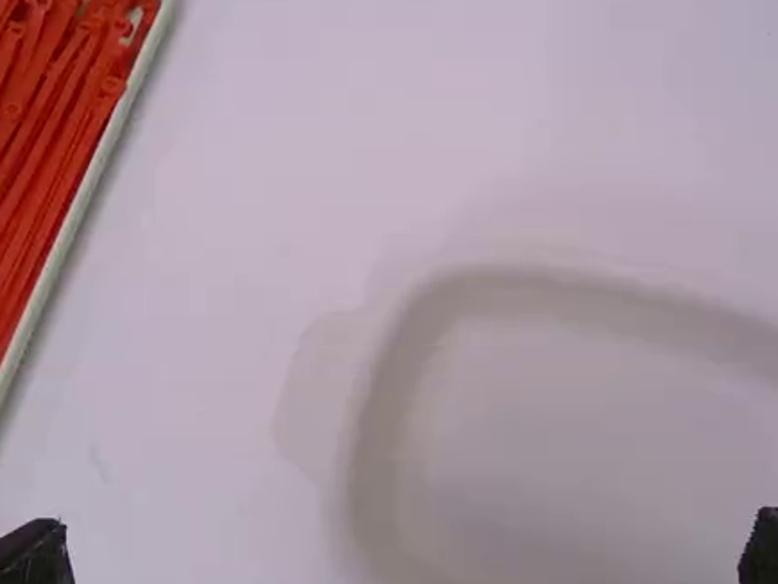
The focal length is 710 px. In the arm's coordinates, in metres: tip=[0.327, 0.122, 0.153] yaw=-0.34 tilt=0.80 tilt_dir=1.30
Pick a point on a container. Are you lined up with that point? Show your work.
Container: pixel (603, 470)
Where the gripper would land if lowered straight down: (451, 550)
Gap right in the image: about 0.060 m
Gap up in the image: about 0.029 m
Image right, in the arm's axes = (cos(yaw), sin(yaw)) = (cos(-0.34), sin(-0.34)) = (0.943, -0.333)
Image up, in the arm's axes = (-sin(yaw), cos(yaw)) = (0.333, 0.943)
Move = gap right * image right + gap up * image up = 0.060 * (0.943, -0.333) + 0.029 * (0.333, 0.943) = (0.066, 0.007) m
Target = tip + move = (0.327, 0.122) + (0.066, 0.007) = (0.393, 0.129) m
Length of the move = sqrt(0.066^2 + 0.007^2) = 0.066 m
Lined up (within 0.02 m)? 0.066 >= 0.02, so no
